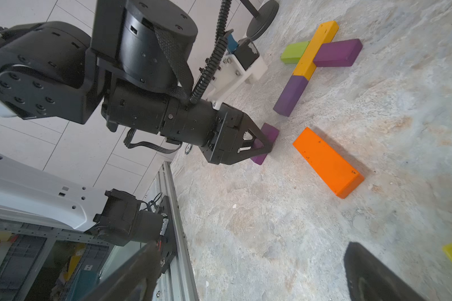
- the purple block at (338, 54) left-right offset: Right 11.5 cm
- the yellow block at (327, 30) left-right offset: Right 11.5 cm
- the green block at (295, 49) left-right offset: Right 7.6 cm
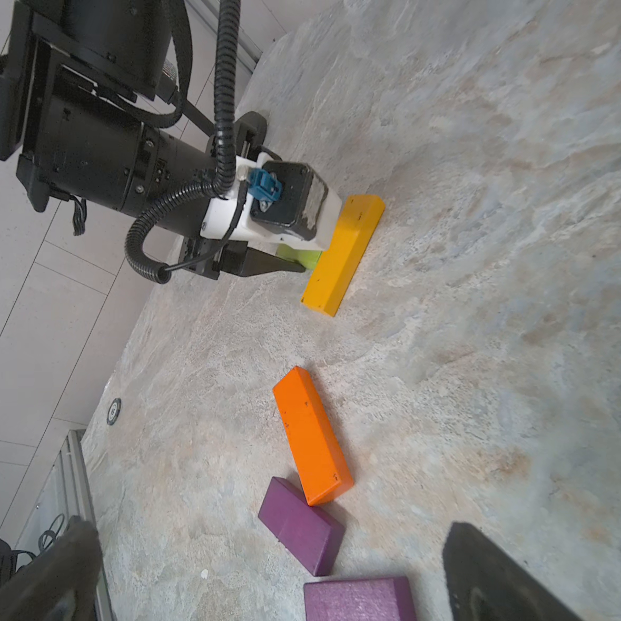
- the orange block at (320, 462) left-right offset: Right 3.0 cm
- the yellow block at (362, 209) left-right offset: Right 7.0 cm
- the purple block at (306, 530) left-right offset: Right 2.1 cm
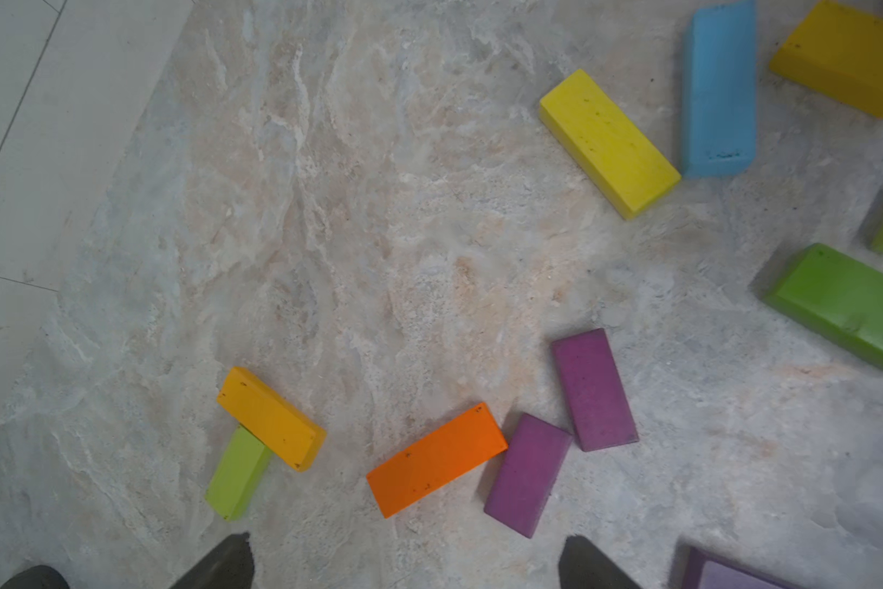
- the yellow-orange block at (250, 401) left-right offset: Left 11.5 cm
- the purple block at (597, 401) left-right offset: Right 10.2 cm
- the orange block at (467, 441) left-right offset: Right 3.5 cm
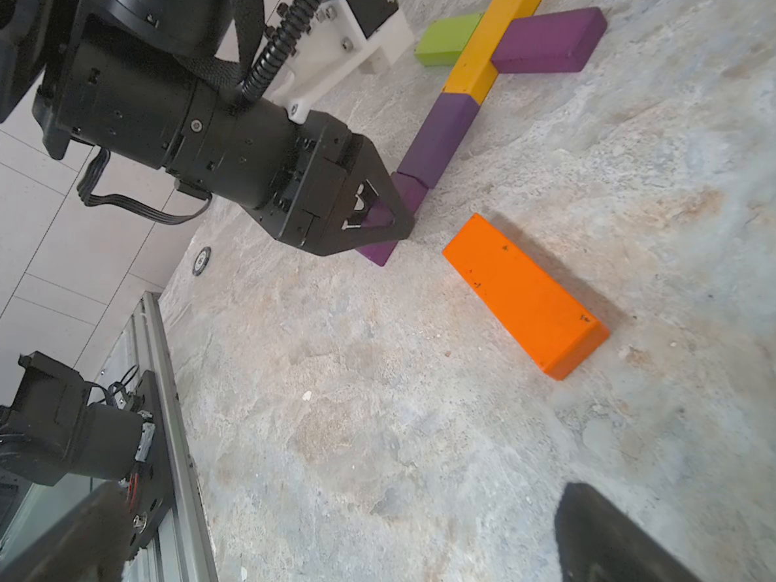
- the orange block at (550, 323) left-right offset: Right 8.8 cm
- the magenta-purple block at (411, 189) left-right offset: Right 4.4 cm
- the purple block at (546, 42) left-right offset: Right 11.8 cm
